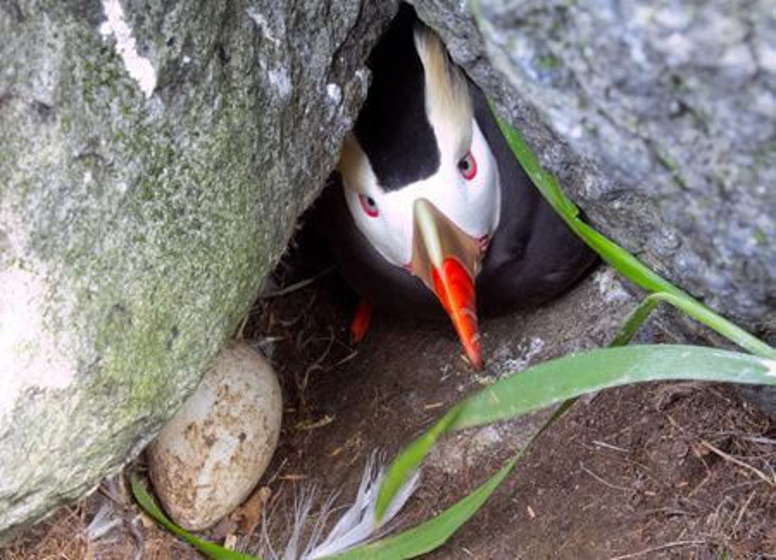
Tip to tip, the white egg at (x=218, y=440) measures about seven centimetres.
Along the camera's viewing axis, the white egg at (x=218, y=440) is forty-three centimetres out.
